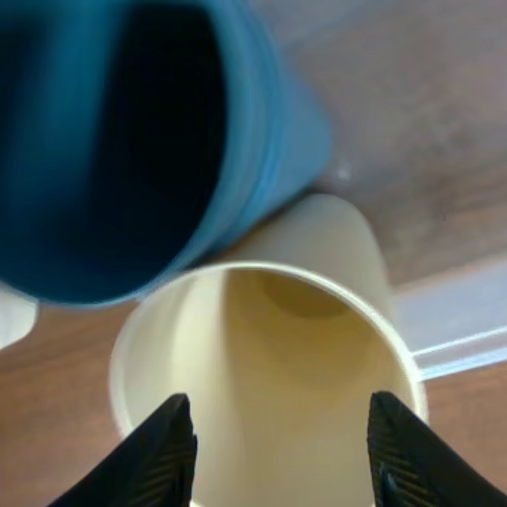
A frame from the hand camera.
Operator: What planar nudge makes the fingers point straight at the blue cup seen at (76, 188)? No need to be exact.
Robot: 7 cm left and 3 cm up
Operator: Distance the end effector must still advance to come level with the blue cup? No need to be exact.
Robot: 7 cm
